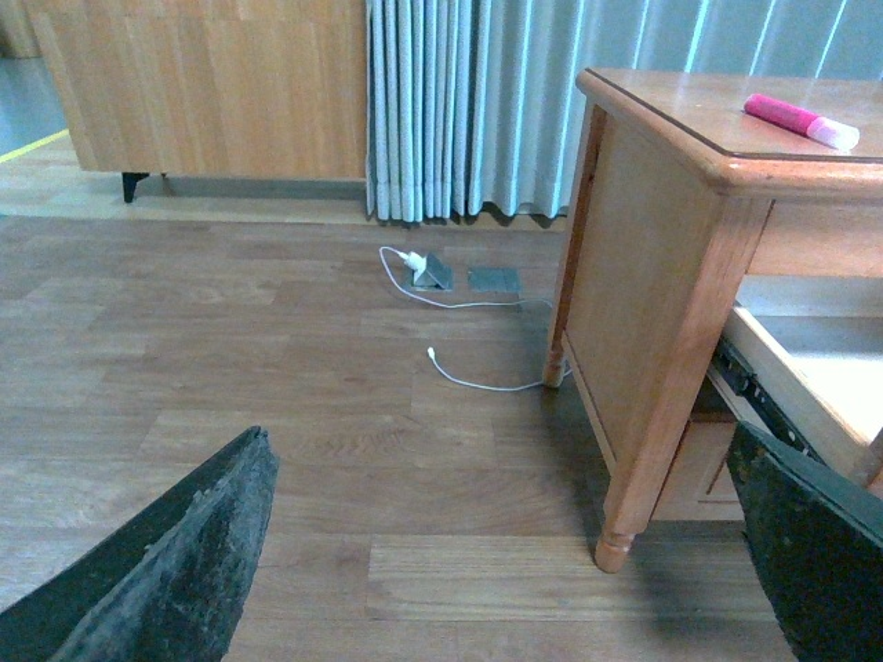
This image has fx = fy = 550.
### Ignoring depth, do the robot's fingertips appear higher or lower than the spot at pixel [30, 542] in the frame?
higher

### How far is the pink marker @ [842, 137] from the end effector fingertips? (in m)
0.42

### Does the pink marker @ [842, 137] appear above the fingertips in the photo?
yes

